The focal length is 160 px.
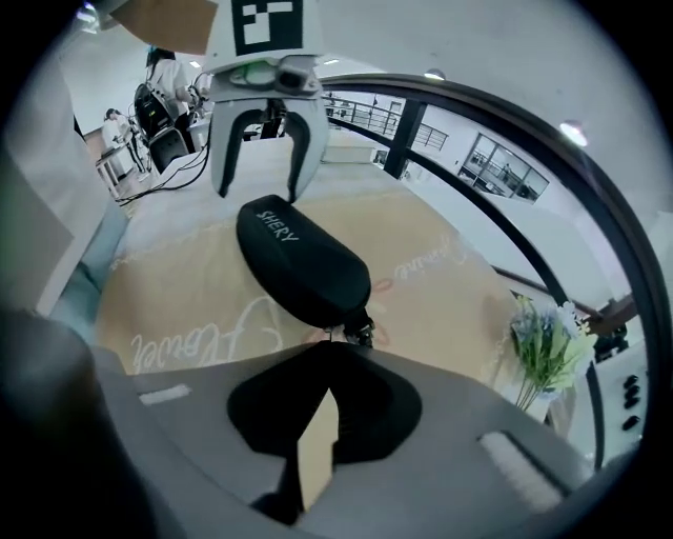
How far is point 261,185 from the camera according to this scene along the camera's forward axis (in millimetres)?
257

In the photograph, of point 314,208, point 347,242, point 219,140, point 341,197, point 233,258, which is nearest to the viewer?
point 219,140

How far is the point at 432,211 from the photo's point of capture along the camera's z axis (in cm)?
29.4

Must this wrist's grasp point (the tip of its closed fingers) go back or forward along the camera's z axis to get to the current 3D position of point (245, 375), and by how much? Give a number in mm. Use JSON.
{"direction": "back", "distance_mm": 54}

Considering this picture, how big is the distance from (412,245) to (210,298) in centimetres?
25.6

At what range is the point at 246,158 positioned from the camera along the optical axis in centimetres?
33.7

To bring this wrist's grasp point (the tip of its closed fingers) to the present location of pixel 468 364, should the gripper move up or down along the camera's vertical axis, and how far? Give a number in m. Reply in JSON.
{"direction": "down", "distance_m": 0.053}

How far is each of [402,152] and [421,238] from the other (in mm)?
391

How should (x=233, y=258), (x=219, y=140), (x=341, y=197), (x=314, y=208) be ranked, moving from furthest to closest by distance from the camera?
(x=341, y=197), (x=314, y=208), (x=233, y=258), (x=219, y=140)

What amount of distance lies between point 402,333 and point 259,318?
0.133m

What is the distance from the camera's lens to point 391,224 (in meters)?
0.238

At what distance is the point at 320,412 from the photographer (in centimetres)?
9.3

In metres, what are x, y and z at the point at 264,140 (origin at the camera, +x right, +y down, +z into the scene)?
(-0.253, -0.446, 0.455)

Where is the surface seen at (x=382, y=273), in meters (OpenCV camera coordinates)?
(0.054, 0.009, 0.178)

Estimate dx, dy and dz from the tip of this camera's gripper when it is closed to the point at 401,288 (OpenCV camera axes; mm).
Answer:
(81, -26, 62)

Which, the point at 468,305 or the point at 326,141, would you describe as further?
the point at 468,305

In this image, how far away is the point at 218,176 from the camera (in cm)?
12.2

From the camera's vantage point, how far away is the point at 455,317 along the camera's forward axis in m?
0.155

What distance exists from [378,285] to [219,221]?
0.228 metres

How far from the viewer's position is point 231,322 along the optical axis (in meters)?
0.122

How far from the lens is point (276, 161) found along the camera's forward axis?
0.332 meters

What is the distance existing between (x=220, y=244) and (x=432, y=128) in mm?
6439

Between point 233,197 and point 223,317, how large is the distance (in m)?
0.204

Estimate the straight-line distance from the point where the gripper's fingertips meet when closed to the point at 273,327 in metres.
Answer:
0.050

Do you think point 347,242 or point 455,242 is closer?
point 347,242

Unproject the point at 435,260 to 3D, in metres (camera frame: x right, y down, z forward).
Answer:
(0.145, -0.006, 0.205)

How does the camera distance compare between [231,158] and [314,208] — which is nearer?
[231,158]
